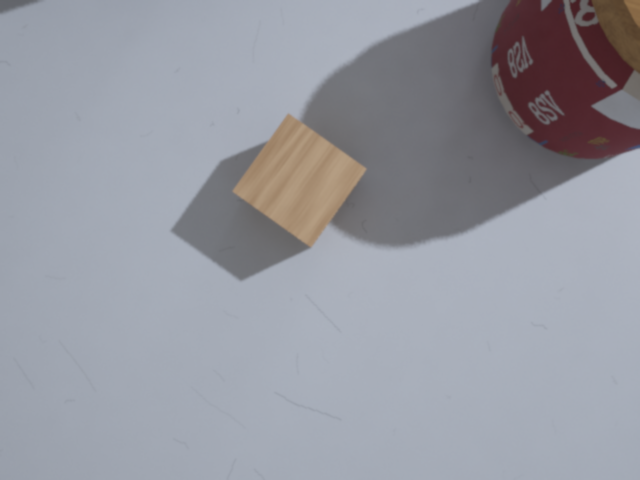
What's the distance between the block at x=299, y=180 and the spot at x=588, y=125? (Unit: centimeters)
Answer:
The actual distance between the block at x=299, y=180 and the spot at x=588, y=125 is close to 11.1 centimetres.
In this image, which is closer: the block at x=299, y=180 or the spot at x=327, y=14?
Answer:
From the camera's viewpoint, the closer of the block at x=299, y=180 and the spot at x=327, y=14 is the block at x=299, y=180.
How far do you reckon the spot at x=599, y=141 is from the spot at x=376, y=95? (Unit: centimeters)
Answer:
The 3D distance between the spot at x=599, y=141 and the spot at x=376, y=95 comes to 9.8 centimetres.
How far does the spot at x=376, y=95 lie from the point of view of this shot? (Unit: centimeters)
Answer:
The distance between the lens and the spot at x=376, y=95 is 30.0 centimetres.
Guess how far the spot at x=605, y=3 is from the lens. (Unit: centimeters)
Answer:
From the lens, the spot at x=605, y=3 is about 19.2 centimetres away.
From where this photo was taken, how far away is the spot at x=599, y=141? (Unit: centimeters)
Answer:
The camera sees the spot at x=599, y=141 at a depth of 25.7 centimetres.
Of the spot at x=32, y=110 and the spot at x=588, y=125, which sits deeper in the scene?
Answer:
Of the spot at x=32, y=110 and the spot at x=588, y=125, the more remote from the camera is the spot at x=32, y=110.
From the camera's point of view, is the spot at x=262, y=164 more than 50 centimetres away?
Answer:
No
